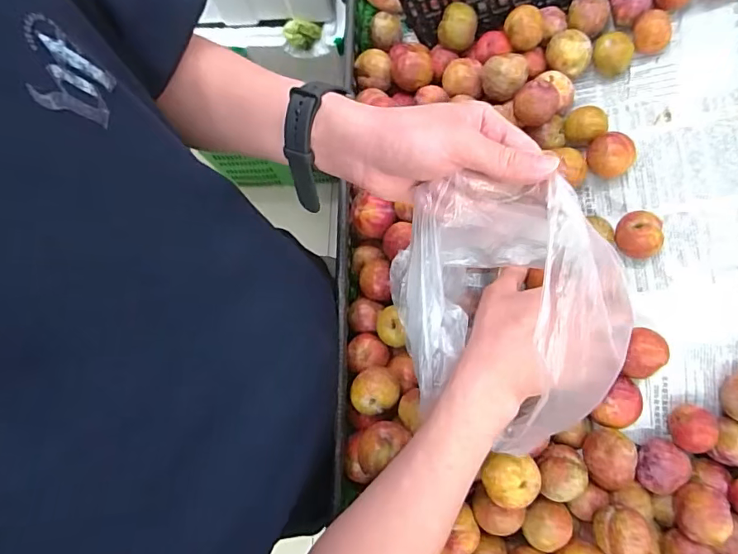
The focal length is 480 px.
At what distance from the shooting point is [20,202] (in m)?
0.187

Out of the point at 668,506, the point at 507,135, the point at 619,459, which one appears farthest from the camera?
the point at 668,506

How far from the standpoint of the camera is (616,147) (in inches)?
18.03

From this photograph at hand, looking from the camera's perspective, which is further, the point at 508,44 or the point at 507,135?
the point at 508,44

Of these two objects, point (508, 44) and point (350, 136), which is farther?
point (508, 44)

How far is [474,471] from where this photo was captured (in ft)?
1.091

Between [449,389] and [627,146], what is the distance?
0.313 metres

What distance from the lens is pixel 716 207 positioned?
43.3cm

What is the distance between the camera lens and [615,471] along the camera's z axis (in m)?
0.392

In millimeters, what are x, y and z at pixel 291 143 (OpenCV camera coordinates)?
(-52, -92, 336)

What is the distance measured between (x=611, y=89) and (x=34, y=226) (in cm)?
54.3

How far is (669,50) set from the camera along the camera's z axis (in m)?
0.489

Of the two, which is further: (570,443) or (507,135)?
(570,443)

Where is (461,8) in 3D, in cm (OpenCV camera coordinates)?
(10.5, -30.0, 53.2)

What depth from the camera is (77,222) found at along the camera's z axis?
206 millimetres

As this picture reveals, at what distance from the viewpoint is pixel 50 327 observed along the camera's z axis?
0.620ft

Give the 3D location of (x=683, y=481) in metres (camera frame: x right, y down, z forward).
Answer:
(0.281, 0.182, 0.408)

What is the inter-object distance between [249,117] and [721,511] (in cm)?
48.9

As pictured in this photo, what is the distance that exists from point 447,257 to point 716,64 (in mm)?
356

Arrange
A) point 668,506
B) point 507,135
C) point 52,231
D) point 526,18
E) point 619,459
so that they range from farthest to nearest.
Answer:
point 526,18
point 668,506
point 619,459
point 507,135
point 52,231

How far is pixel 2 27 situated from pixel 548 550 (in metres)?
0.490

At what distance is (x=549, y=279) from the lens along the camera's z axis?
29.2cm

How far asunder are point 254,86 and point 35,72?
0.168 metres
